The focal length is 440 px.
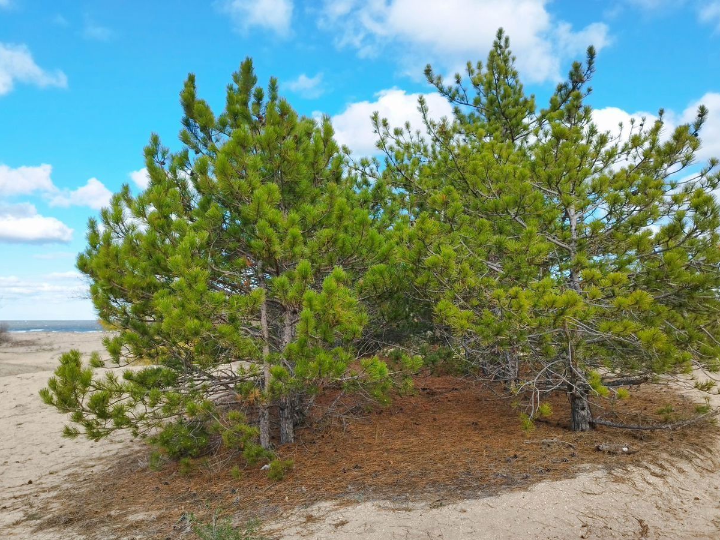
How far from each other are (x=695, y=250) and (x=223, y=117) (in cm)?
582

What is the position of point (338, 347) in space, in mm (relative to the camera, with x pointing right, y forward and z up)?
(-238, 4896, -852)

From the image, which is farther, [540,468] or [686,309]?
[686,309]

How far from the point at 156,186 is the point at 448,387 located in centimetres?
675

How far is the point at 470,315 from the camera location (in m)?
4.58

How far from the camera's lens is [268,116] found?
16.9ft

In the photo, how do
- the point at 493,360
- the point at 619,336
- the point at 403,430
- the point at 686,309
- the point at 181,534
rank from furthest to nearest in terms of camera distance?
the point at 493,360 > the point at 403,430 > the point at 686,309 > the point at 619,336 > the point at 181,534

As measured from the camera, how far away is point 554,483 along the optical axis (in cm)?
411

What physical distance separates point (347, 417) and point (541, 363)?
2944 mm

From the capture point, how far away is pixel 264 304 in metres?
5.48

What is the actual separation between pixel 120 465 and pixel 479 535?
5.59 m

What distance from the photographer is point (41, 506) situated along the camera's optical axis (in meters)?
5.15

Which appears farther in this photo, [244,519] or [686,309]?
[686,309]

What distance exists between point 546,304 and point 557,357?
1.84 metres

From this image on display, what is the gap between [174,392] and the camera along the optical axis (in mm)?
4649

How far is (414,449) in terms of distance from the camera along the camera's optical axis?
543 cm

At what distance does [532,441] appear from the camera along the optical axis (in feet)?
17.6

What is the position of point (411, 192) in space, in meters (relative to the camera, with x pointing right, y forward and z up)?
(0.94, 8.08, 1.40)

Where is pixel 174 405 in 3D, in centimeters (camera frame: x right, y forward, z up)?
(-192, 455, -140)

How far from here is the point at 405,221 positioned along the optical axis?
623 centimetres

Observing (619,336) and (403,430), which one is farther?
(403,430)

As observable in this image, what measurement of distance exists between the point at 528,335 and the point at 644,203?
6.54 ft

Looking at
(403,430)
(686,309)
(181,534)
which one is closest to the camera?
(181,534)
